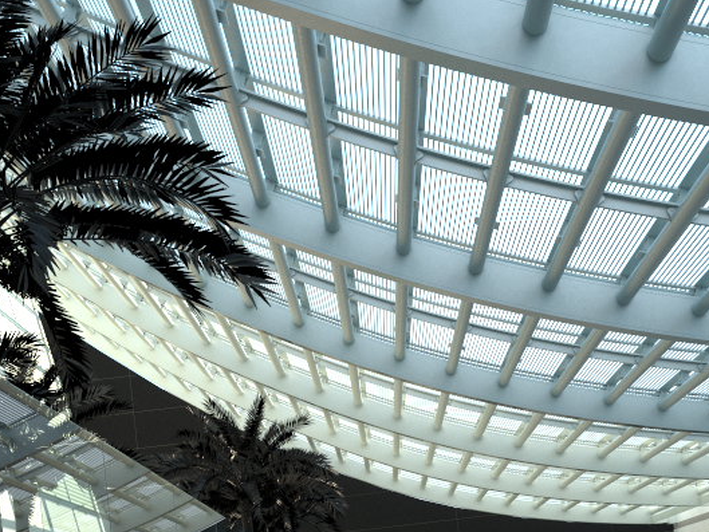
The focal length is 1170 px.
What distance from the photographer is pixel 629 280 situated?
47.4ft

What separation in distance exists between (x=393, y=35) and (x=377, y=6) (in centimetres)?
26

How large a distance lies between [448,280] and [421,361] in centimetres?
609

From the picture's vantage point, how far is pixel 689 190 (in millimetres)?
11777

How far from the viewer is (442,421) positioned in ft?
85.9

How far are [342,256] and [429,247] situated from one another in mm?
1118

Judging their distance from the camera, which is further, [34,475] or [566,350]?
[566,350]

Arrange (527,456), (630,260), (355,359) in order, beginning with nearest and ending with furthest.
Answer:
(630,260) → (355,359) → (527,456)

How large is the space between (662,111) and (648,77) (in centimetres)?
28

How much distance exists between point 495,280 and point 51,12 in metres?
6.10

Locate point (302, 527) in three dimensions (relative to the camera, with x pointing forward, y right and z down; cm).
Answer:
(3882, -177, 865)

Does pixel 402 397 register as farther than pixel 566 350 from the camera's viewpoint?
Yes

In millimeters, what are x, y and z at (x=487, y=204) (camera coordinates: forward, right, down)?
(13011, 1412, -620)

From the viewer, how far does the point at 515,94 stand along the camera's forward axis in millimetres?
10496

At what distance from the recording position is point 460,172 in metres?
12.6

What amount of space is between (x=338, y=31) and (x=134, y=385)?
32.1 metres

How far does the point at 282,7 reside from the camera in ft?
31.9

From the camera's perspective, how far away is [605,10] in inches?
381

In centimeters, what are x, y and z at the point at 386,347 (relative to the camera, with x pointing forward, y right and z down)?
(2133, 58, 145)

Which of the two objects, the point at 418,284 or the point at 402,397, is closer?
the point at 418,284

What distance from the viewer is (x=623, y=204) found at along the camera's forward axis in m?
12.5

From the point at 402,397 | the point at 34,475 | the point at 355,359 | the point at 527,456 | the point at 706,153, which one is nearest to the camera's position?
the point at 34,475

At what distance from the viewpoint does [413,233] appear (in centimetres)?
1559
